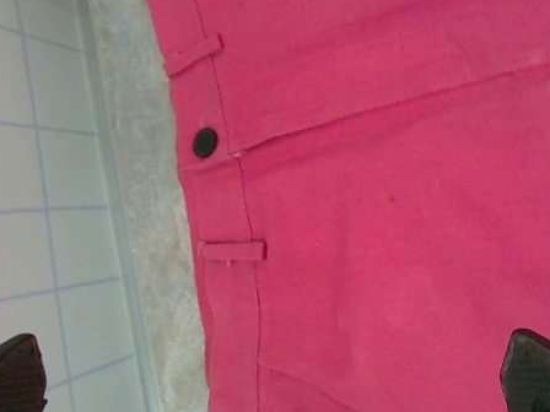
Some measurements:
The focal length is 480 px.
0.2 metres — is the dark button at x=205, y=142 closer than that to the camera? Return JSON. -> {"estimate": false}
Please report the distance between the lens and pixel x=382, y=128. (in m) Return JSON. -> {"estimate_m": 0.278}
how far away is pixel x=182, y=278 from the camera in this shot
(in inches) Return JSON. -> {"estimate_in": 13.9}
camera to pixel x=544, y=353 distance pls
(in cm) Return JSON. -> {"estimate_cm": 8.2}
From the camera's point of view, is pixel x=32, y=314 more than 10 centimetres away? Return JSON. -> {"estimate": true}
